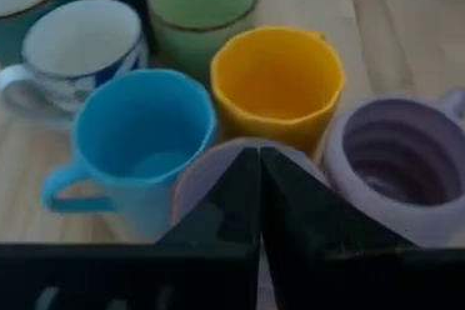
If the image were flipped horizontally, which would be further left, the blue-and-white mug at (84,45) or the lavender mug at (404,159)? The lavender mug.
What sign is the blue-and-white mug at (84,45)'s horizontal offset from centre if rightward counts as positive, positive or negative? Negative.
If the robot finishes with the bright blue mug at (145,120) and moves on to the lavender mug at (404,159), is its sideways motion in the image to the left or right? Right.
